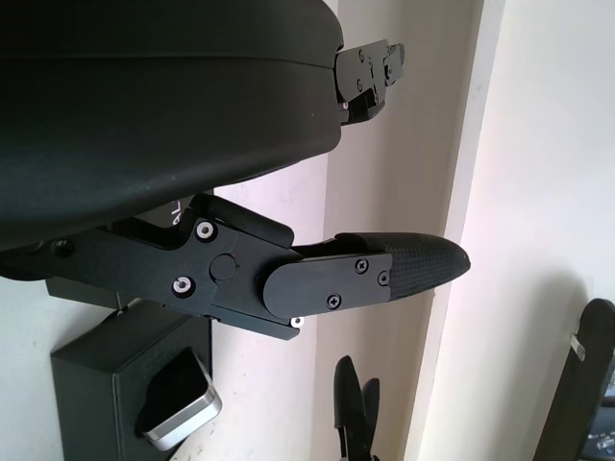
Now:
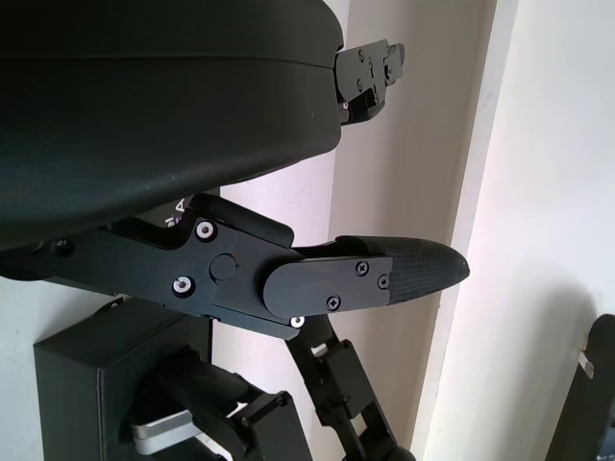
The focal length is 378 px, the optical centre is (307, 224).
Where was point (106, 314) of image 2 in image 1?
[112, 322]
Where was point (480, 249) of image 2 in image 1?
[474, 240]
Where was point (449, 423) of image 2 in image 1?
[447, 407]
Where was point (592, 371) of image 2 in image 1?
[583, 353]
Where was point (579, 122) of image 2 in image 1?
[568, 113]
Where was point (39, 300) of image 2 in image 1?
[53, 314]
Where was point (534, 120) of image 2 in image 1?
[524, 113]
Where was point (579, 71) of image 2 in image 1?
[567, 63]
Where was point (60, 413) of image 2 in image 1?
[77, 416]
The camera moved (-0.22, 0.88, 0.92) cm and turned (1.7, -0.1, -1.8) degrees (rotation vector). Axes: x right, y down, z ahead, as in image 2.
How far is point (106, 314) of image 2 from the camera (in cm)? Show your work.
In image 1: (112, 322)
Lens distortion: small
Without the rotation = (112, 322) rotated by (-1.7, 0.1, 1.8) degrees = (108, 328)
Parallax in y = 328 − 314 = 14 px
Pixels from centre = 328 − 224 = 104 px
Depth = (focal length × move down − pixels from centre × move ahead) ÷ parallax = (378 × 0.88 − 104 × 0.92) ÷ 14 = (332.64 − 95.68) ÷ 14 = 236.96 ÷ 14 = 16.9 cm
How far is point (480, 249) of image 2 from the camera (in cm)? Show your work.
In image 1: (474, 240)
Lens distortion: small
Without the rotation = (474, 240) rotated by (-1.7, 0.1, 1.8) degrees = (474, 257)
Parallax in y = 257 − 249 = 8 px, too small to triangulate
Estimated depth ≈ 39.3 cm
